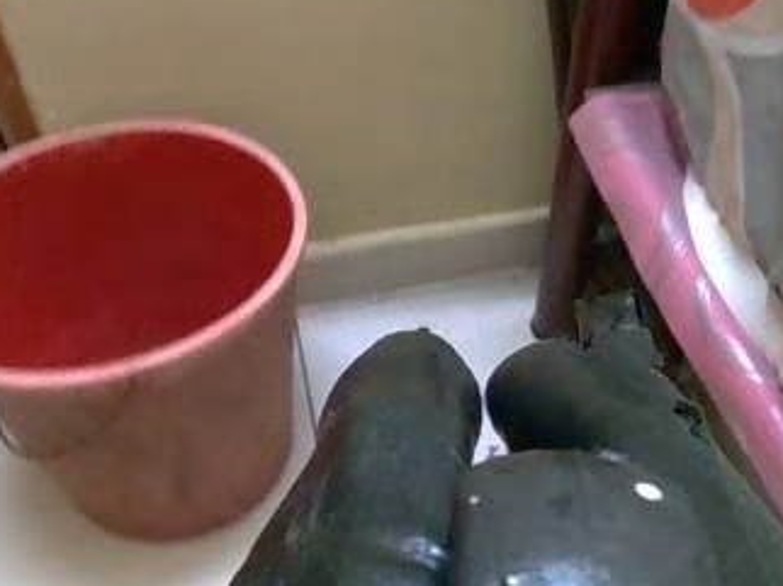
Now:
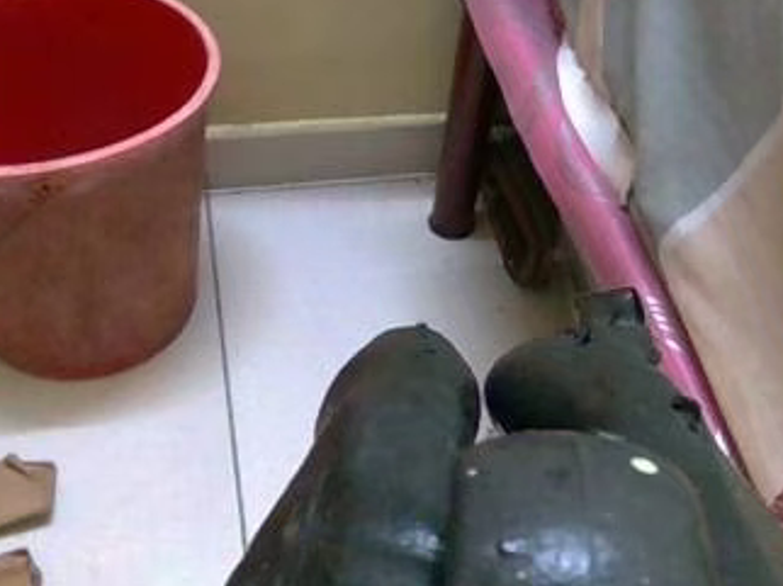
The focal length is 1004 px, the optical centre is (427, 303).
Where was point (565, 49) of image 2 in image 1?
[692, 184]
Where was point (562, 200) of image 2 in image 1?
[703, 367]
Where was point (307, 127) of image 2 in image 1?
[395, 238]
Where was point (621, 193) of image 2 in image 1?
[780, 371]
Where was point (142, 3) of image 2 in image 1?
[219, 152]
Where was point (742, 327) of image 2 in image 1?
out of view
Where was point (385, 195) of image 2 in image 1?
[481, 299]
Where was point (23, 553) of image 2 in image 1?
out of view
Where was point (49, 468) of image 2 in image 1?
out of view
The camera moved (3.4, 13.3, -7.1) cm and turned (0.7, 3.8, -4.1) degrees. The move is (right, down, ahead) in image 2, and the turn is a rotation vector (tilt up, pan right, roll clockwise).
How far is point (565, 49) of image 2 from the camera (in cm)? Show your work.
Match in image 1: (692, 184)
Lens distortion: small
With the camera's turn undone = (692, 184) rotated by (-0.7, -3.8, 4.1) degrees = (629, 215)
Disparity in y = 215 − 49 = 166 px
Pixels from centre = 215 − 303 = -88 px
Depth = (focal length × move down − pixels from centre × move ahead) / disparity = (1004 × 13.3 − (-88) × (-7.1)) / 166 = (13353.2 − 624.8) / 166 = 12728.4 / 166 = 76.7 cm
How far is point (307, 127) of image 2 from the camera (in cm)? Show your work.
Match in image 1: (395, 238)
Lens distortion: small
With the camera's turn undone = (395, 238) rotated by (-0.7, -3.8, 4.1) degrees = (333, 246)
Disparity in y = 246 − 127 = 119 px
Pixels from centre = 246 − 303 = -57 px
Depth = (focal length × move down − pixels from centre × move ahead) / disparity = (1004 × 13.3 − (-57) × (-7.1)) / 119 = (13353.2 − 404.7) / 119 = 12948.5 / 119 = 108.8 cm
